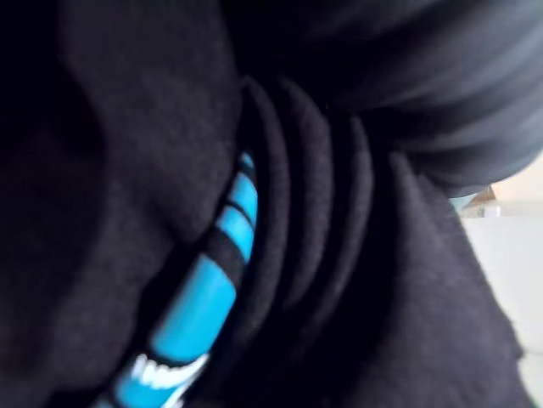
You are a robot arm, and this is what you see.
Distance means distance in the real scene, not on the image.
The distance from the point at (x=495, y=303) to the point at (x=159, y=168) is 8.2 cm.
From where the picture was taken, the point at (x=495, y=303) is about 6.2 cm away.
The point at (x=444, y=247) is at a depth of 6.2 cm.
The camera is separated from the point at (x=522, y=354) by 6.2 cm.
Of the point at (x=476, y=178) and the point at (x=18, y=320), the lower depth value goes to the point at (x=18, y=320).
Measured in 3D, the distance from the point at (x=18, y=320) to the point at (x=444, y=247) is 8.1 cm.
